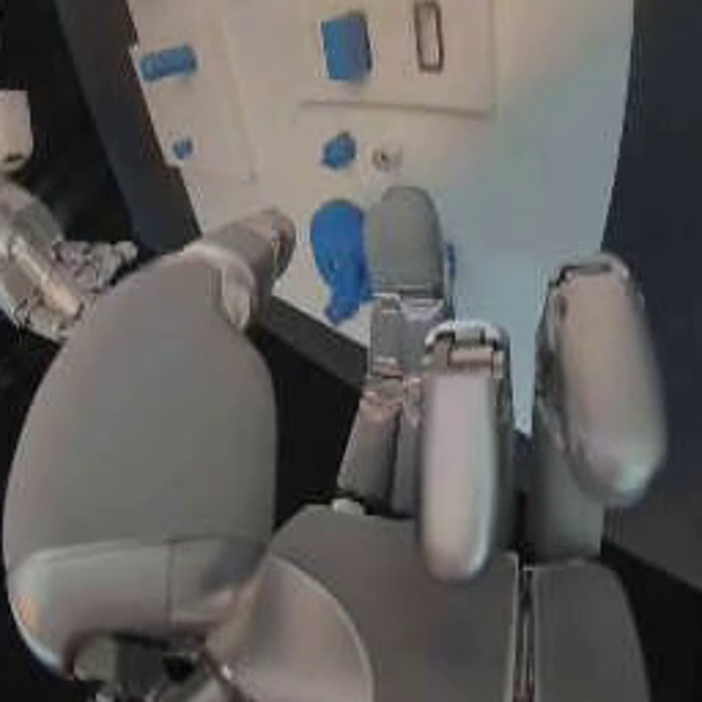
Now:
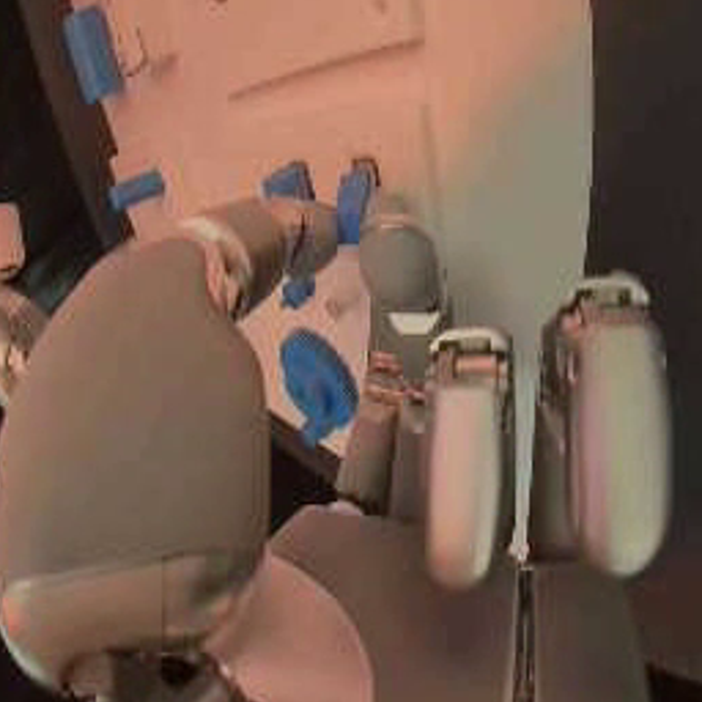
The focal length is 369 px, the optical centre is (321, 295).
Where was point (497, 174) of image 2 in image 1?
[552, 24]
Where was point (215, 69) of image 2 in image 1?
out of view
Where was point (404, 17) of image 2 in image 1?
out of view
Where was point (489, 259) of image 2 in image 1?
[540, 106]
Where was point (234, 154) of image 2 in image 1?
[281, 15]
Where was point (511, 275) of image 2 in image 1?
[560, 123]
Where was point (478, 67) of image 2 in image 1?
out of view
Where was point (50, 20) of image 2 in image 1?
out of view
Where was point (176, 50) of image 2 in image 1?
out of view
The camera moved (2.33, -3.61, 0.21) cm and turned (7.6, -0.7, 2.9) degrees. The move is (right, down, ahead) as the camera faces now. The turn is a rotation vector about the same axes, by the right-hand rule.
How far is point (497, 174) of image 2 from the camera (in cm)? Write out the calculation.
In image 1: (552, 24)
Lens distortion: too large to triangulate
Depth by eye ≈ 11.1 cm
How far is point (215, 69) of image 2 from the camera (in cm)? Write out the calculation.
In image 1: out of view, so can't triangulate
Depth by eye ≈ 17.4 cm
